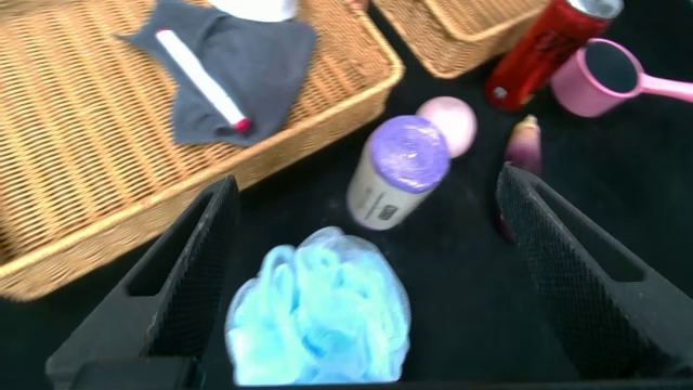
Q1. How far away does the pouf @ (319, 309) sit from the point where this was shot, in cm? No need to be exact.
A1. 23 cm

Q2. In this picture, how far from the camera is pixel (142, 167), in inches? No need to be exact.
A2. 13 in

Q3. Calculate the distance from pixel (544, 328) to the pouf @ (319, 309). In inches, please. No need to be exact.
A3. 10 in

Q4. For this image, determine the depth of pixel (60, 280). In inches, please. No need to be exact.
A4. 11 in

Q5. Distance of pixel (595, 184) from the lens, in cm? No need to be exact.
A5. 43 cm

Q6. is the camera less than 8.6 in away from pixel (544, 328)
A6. no

